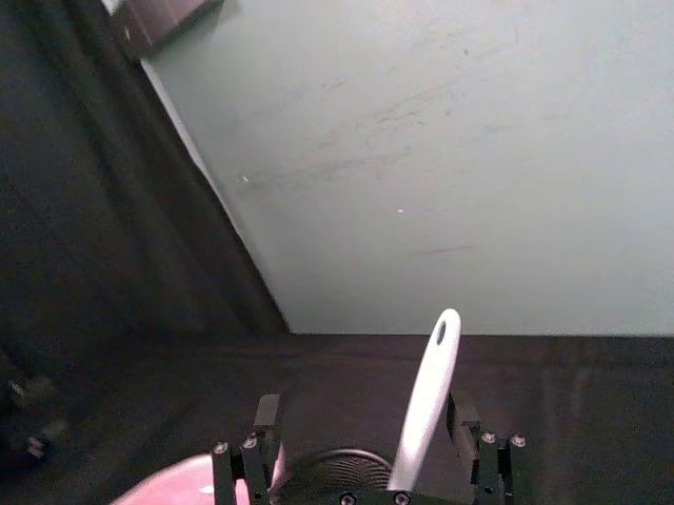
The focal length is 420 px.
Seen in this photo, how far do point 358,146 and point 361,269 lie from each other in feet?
0.865

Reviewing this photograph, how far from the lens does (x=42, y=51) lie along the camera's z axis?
0.771m

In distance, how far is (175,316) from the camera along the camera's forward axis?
37.78 inches

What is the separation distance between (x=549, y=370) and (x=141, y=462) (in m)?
0.430

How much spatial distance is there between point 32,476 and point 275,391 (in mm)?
340

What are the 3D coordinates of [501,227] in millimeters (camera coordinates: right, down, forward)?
(272, -42, 681)

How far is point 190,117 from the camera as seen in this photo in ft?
2.899

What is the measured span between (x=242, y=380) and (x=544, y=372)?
0.347 meters

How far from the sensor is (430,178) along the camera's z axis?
0.696 m

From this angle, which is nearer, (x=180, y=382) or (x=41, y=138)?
(x=180, y=382)

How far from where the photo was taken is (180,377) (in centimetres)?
59.5

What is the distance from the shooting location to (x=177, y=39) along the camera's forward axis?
79.3 cm

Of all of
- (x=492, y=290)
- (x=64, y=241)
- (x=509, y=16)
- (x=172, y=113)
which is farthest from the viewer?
(x=172, y=113)

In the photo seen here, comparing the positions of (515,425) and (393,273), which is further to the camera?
(393,273)

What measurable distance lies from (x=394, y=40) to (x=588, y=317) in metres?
0.547

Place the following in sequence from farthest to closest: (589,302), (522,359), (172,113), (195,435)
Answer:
(172,113) > (589,302) > (195,435) > (522,359)

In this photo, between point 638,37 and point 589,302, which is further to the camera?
point 589,302

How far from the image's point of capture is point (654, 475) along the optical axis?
24.8 cm

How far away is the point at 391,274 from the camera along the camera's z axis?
84.0 centimetres

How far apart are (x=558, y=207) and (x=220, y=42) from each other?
2.114 feet

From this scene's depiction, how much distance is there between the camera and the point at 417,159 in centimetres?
68.9

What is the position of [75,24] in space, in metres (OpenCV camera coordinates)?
(-0.502, -0.440, 0.790)

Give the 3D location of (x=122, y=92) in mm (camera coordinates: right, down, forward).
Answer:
(-435, -329, 837)
